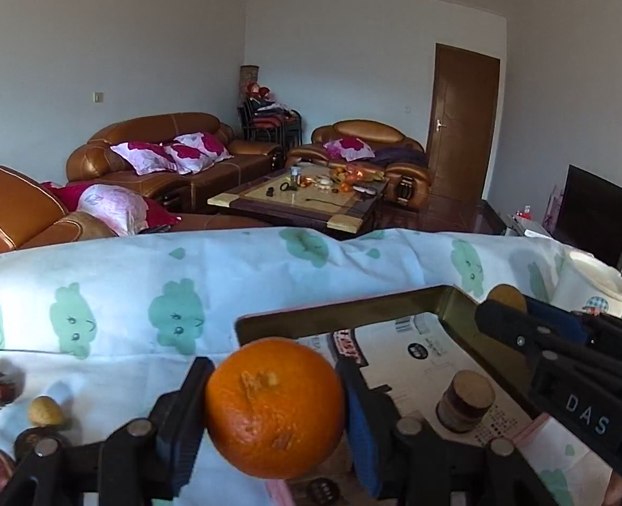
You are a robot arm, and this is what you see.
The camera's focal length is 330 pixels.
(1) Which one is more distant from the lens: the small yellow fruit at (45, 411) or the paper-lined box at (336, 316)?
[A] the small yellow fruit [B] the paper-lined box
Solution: B
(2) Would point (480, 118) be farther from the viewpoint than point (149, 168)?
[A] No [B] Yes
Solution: B
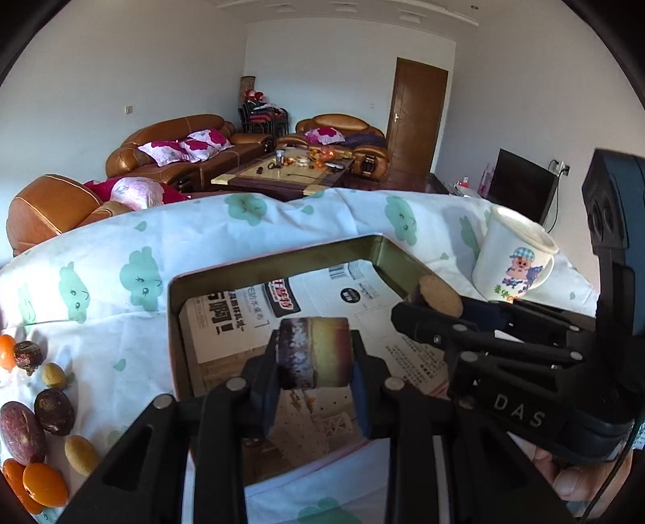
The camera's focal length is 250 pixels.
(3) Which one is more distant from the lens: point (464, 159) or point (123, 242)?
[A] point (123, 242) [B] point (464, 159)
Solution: B
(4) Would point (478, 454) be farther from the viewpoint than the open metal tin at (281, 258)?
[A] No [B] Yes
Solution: A
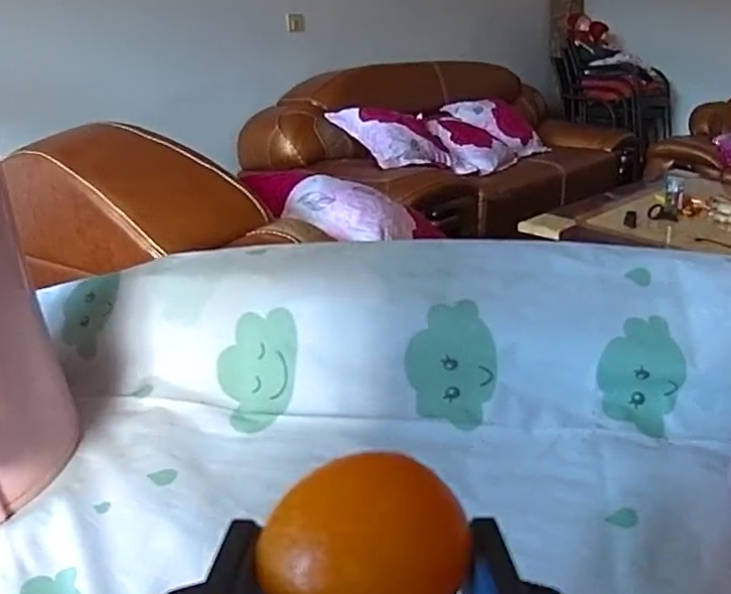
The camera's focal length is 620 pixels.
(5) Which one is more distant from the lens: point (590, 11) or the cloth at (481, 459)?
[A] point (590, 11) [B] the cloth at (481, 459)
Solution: A
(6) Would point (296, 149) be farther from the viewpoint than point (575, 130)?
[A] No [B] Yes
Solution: A
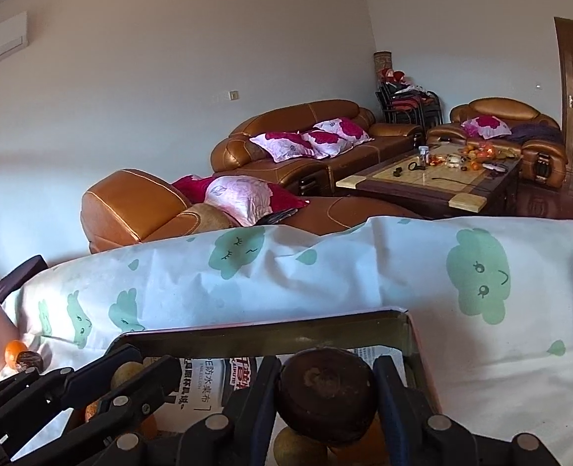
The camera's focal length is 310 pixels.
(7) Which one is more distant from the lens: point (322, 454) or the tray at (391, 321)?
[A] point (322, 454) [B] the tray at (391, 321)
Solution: B
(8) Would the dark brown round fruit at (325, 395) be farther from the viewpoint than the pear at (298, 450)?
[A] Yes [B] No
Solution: B
